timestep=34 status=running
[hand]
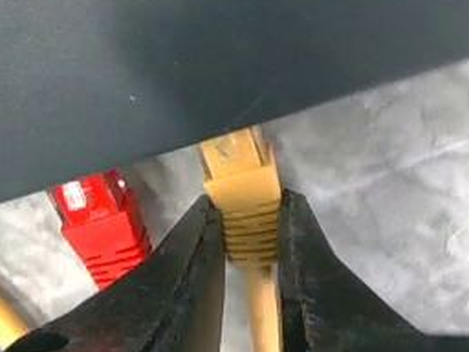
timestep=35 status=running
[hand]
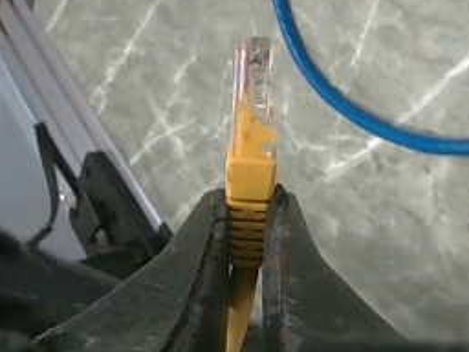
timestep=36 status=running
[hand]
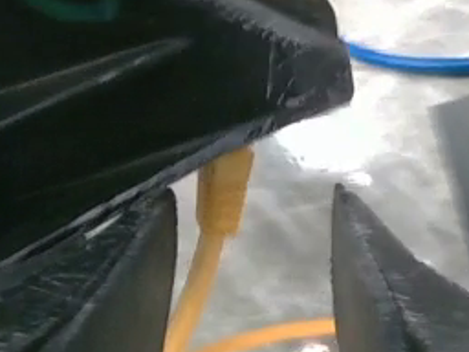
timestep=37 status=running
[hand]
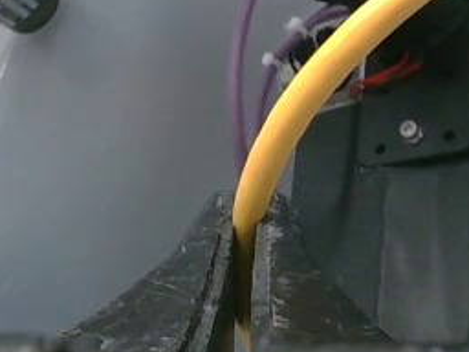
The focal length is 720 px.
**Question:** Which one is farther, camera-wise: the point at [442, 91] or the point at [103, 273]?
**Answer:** Comparing how far the point at [442, 91] and the point at [103, 273] are from the camera, the farther is the point at [103, 273].

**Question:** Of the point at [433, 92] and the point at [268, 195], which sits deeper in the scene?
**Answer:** Comparing how far the point at [433, 92] and the point at [268, 195] are from the camera, the farther is the point at [433, 92].

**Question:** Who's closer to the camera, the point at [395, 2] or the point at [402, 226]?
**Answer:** Between the point at [395, 2] and the point at [402, 226], the one more in the foreground is the point at [395, 2].

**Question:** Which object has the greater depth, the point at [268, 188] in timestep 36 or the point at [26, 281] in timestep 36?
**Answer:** Looking at the point at [268, 188] in timestep 36 and the point at [26, 281] in timestep 36, the one further back is the point at [268, 188] in timestep 36.

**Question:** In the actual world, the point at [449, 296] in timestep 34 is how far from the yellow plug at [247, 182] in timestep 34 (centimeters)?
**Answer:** As the crow flies, the point at [449, 296] in timestep 34 to the yellow plug at [247, 182] in timestep 34 is 6.0 centimetres.

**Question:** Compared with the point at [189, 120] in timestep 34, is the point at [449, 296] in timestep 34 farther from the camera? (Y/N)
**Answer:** Y

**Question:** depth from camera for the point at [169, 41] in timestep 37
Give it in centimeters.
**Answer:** The z-distance from the camera to the point at [169, 41] in timestep 37 is 59.3 centimetres.

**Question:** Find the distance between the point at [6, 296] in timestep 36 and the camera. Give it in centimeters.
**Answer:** Looking through the camera, the point at [6, 296] in timestep 36 is about 9.4 centimetres away.

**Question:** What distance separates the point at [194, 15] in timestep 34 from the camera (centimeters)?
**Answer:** The point at [194, 15] in timestep 34 appears at a camera distance of 10.8 centimetres.

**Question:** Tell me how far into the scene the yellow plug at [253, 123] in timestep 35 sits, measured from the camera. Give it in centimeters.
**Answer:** The yellow plug at [253, 123] in timestep 35 lies at roughly 13.6 centimetres from the camera.

